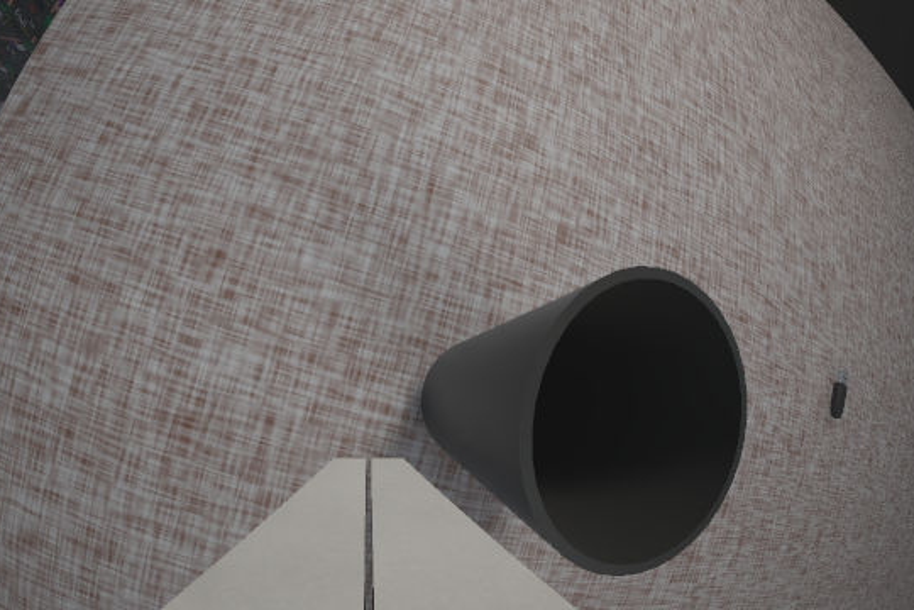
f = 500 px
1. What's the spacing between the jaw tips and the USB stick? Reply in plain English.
From the end effector fingertips to the USB stick it is 393 mm.
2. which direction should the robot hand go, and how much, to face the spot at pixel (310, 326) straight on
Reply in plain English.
Relative to where the gripper currently aims, the spot at pixel (310, 326) lies 24 mm left and 12 mm up.
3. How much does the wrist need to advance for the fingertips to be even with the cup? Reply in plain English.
Along the gripper's pointing direction, the cup lies ahead of the fingertips by 67 mm.
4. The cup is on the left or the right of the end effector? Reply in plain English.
Relative to the end effector, the cup falls on the right.
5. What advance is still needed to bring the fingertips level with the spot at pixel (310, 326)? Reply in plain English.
The fingertips would draw level with the spot at pixel (310, 326) after a forward move of 107 mm.
